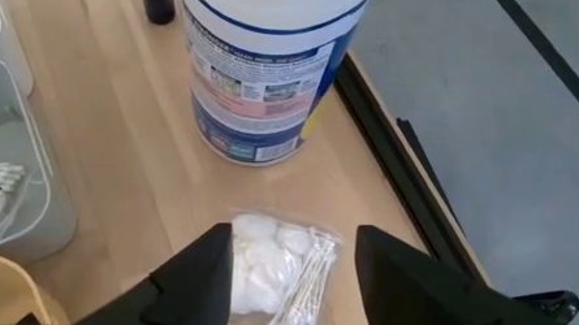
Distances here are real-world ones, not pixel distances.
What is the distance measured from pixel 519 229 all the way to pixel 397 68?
64.8cm

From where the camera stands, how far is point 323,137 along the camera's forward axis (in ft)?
1.270

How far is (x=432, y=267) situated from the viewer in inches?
3.24

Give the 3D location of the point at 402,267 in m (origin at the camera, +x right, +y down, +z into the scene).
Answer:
(0.021, 0.020, 0.082)

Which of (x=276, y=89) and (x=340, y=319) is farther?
(x=340, y=319)

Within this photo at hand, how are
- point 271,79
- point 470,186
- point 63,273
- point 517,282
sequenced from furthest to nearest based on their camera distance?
point 470,186 > point 517,282 > point 63,273 > point 271,79

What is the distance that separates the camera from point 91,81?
1.229 feet

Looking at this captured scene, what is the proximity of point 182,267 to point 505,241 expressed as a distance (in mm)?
1426

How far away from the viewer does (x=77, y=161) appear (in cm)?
34.4

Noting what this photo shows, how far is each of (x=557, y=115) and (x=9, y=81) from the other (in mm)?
1670

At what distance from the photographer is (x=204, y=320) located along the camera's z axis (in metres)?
0.072

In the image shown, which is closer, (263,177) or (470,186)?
(263,177)

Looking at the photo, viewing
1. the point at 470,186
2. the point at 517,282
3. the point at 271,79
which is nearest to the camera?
the point at 271,79

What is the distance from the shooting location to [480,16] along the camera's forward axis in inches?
64.76

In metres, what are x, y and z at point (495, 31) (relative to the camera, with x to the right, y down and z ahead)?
(0.756, -0.483, 1.625)

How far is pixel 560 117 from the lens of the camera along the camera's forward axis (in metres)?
1.522

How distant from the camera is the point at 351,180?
375 mm

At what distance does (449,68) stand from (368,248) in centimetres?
157.2

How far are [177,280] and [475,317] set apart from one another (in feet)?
0.155

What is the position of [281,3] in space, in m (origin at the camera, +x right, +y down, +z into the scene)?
(-0.004, -0.071, 0.189)

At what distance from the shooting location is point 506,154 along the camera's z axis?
1433 mm

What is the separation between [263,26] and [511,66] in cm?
161.8

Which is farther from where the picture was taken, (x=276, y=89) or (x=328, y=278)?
(x=328, y=278)
